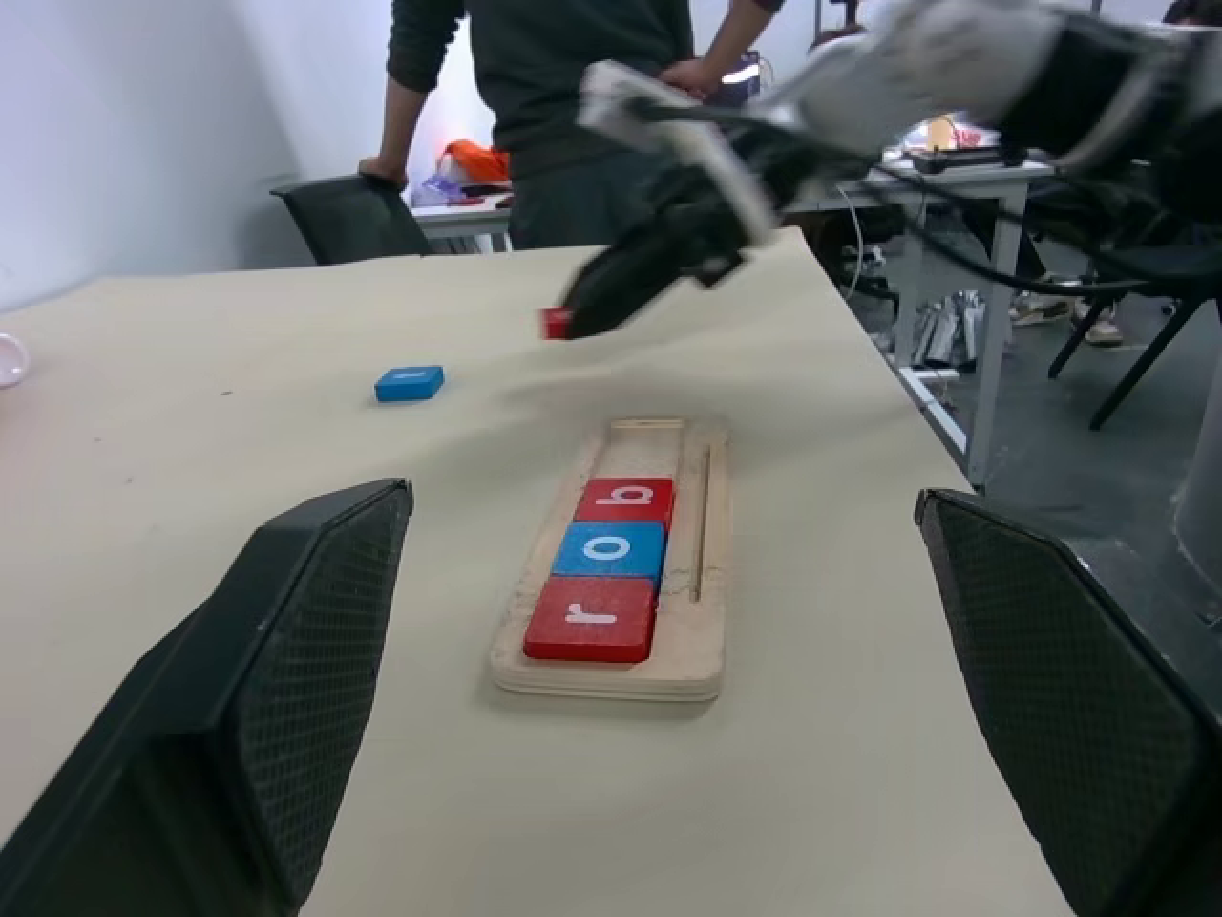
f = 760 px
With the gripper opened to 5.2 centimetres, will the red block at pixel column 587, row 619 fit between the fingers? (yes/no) yes
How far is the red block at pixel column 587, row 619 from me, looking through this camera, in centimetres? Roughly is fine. 19 centimetres
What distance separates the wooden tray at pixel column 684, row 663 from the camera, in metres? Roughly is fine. 0.18 metres
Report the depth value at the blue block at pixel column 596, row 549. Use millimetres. 220 millimetres
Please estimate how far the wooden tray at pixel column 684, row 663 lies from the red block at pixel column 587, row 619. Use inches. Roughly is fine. 1 inch
